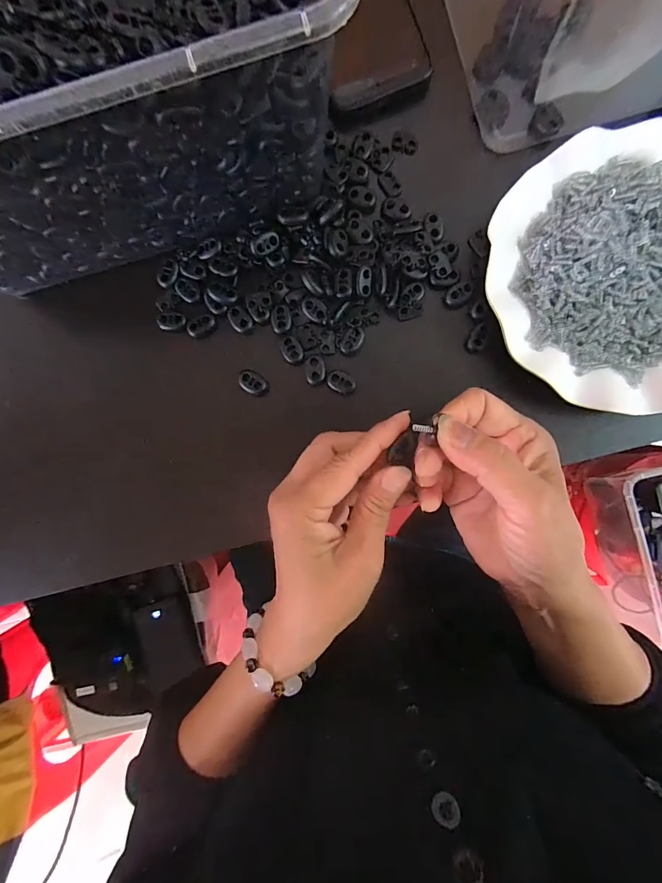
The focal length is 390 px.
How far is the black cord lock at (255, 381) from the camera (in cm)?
28.1
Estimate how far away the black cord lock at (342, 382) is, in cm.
27.9
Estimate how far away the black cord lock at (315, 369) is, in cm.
28.0
